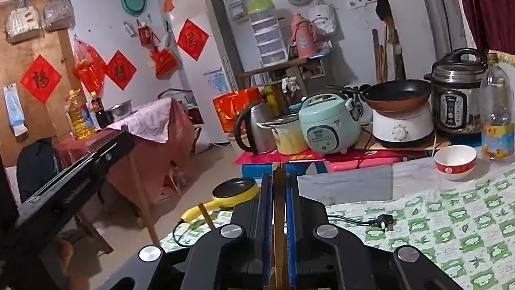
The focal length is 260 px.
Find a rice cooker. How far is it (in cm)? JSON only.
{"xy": [330, 128], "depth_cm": 87.7}
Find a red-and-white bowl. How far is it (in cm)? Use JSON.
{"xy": [454, 161], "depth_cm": 54.7}
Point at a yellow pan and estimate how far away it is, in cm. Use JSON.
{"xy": [233, 191], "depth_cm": 78.8}
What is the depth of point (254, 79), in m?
2.583
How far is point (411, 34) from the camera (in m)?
1.907
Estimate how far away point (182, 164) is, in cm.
210.2
